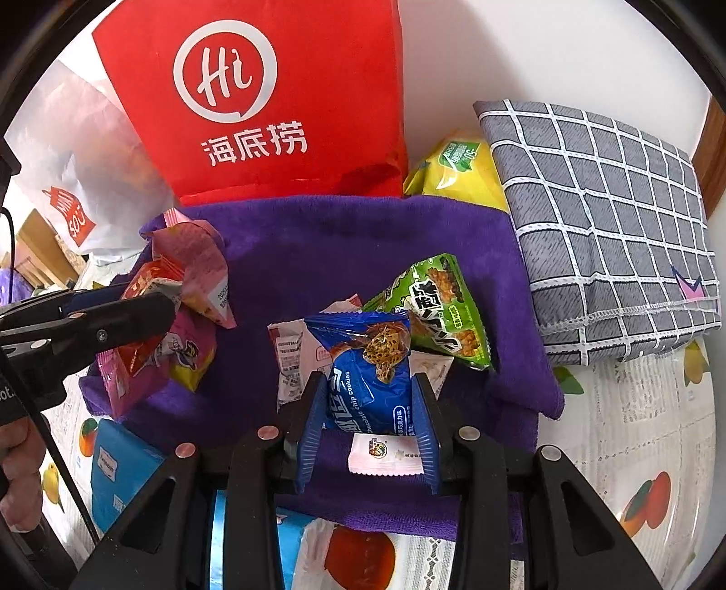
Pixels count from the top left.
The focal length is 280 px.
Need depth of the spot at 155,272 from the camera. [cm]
10.3 cm, roughly.

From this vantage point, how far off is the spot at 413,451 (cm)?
13.1 cm or so.

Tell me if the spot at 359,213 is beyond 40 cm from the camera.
no

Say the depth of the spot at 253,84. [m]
Around 0.125 m.

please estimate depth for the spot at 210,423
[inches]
I'd say 6.2 in.

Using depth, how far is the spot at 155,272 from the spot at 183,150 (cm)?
Best guess: 14.9 cm.

